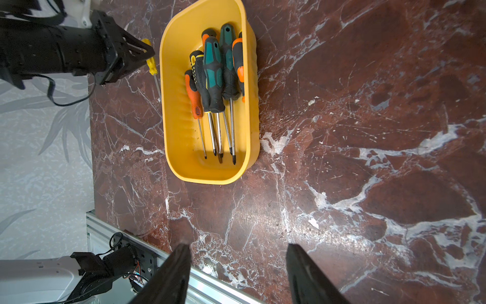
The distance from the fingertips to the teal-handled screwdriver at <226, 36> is 27.6cm.
